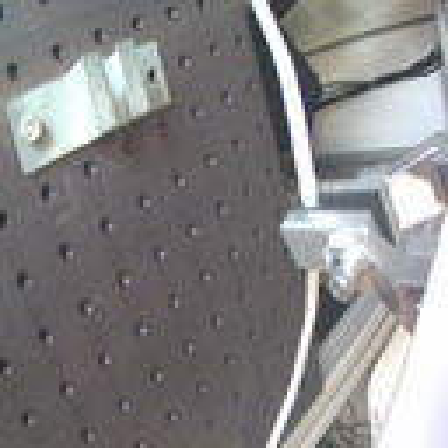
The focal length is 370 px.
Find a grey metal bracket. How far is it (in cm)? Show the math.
Location: (50, 120)
Opposite edges: (72, 70), (104, 136)
Apparent size = √((104 - 72)² + (136 - 70)²) = 73 px
Physical size ≈ 3.5 cm
Depth = focal length × physical size / apparent size = 370 × 3.5 / 73 = 17.7 cm
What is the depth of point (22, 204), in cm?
16.5
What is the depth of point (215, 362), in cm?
24.2
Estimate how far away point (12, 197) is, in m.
0.162
